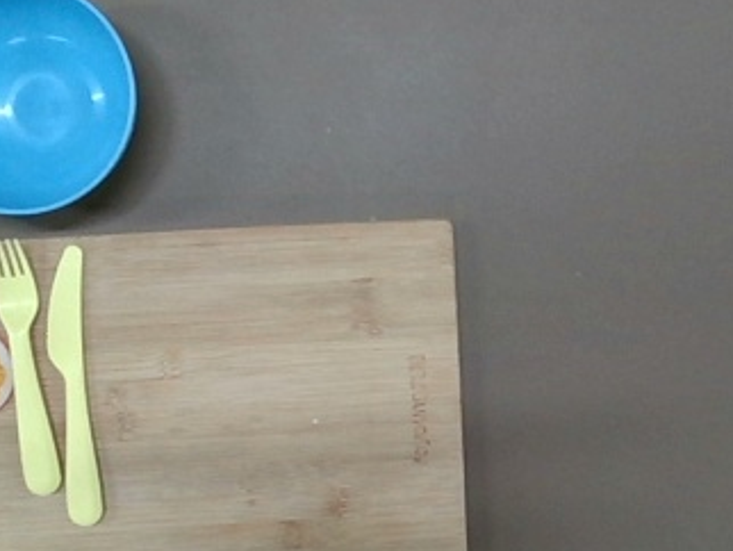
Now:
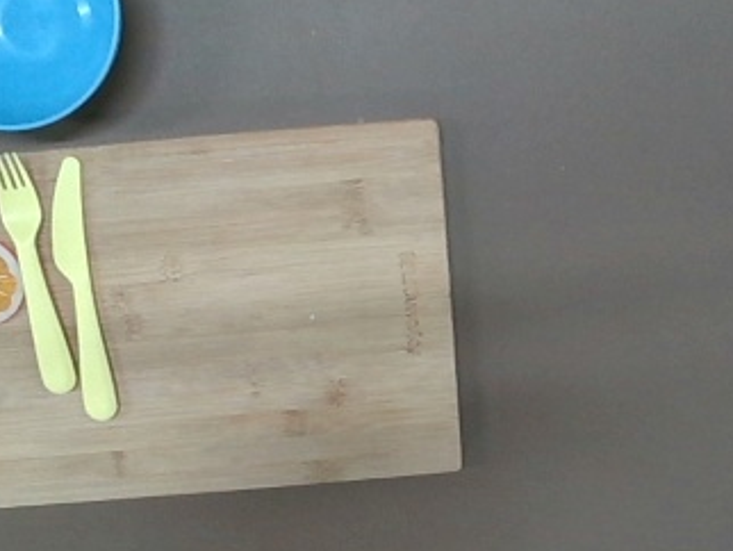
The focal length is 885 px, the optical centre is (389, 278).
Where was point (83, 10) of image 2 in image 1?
[97, 98]
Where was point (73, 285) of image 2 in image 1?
[66, 379]
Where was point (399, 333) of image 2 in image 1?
[406, 441]
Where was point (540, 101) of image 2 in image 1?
[556, 205]
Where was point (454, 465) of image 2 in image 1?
out of view
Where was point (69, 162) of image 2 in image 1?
[71, 251]
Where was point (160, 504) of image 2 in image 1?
out of view
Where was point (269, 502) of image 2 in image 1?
out of view
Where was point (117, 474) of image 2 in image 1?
out of view
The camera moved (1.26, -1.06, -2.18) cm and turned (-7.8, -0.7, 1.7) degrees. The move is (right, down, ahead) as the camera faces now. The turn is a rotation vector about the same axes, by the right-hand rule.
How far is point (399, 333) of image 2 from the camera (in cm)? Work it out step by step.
In image 1: (406, 441)
Lens distortion: small
With the camera's turn undone = (406, 441) rotated by (7.8, 0.7, -1.7) degrees = (419, 318)
Shift in x = 419 - 399 = 20 px
Pixels from centre = 419 - 389 = 30 px
Depth = (focal length * move right - pixels from centre * move ahead) / shift = (885 * 1.26 - 30 * (-2.18)) / 20 = (1115.1 - (-65.4)) / 20 = 1180.5 / 20 = 59.0 cm
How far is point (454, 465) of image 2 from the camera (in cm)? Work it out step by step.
In image 1: out of view, so can't triangulate
Depth: about 60.4 cm
